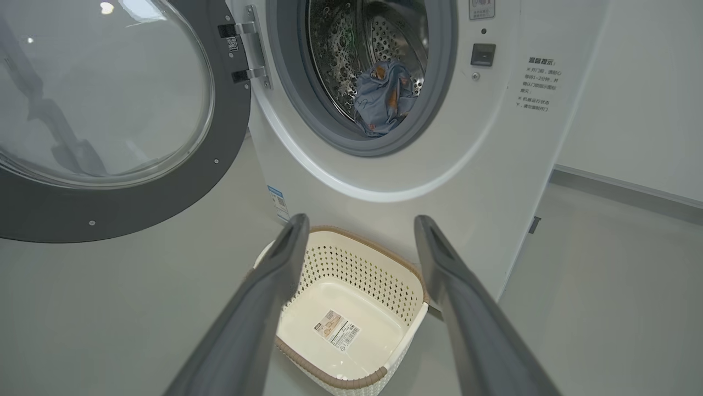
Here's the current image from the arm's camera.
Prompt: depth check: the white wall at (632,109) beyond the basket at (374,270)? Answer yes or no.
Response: Yes.

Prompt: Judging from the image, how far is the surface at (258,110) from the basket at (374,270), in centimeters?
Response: 39.3 cm

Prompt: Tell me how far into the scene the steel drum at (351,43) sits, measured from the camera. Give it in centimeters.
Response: Its depth is about 67.5 cm.

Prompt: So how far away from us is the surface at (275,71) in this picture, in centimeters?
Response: 47.8 cm, roughly.

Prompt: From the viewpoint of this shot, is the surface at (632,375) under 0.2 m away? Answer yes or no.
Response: No.

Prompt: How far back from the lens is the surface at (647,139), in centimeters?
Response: About 65.1 cm from the camera.

